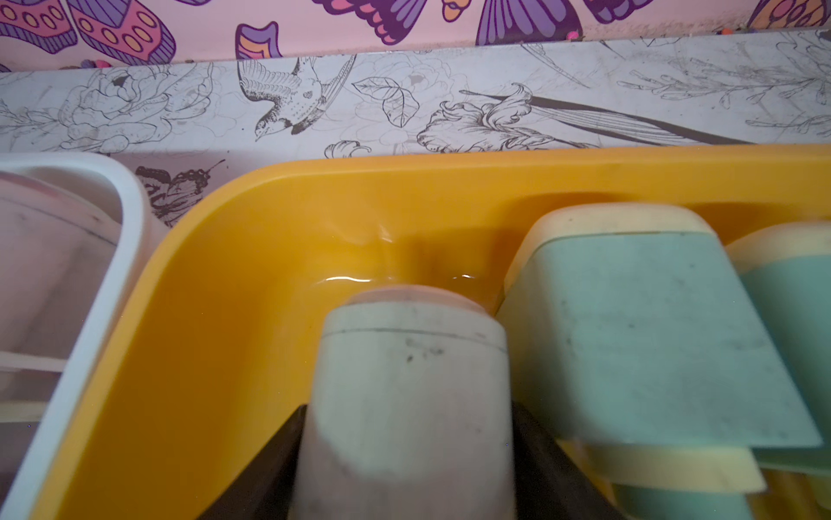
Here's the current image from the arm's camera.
> What's the move from fingertips to the yellow tray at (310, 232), per gripper axis, in centimeters? Roughly is fine. Format: JSON Positive means right and down and forward.
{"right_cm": -5, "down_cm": -3, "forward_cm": 7}
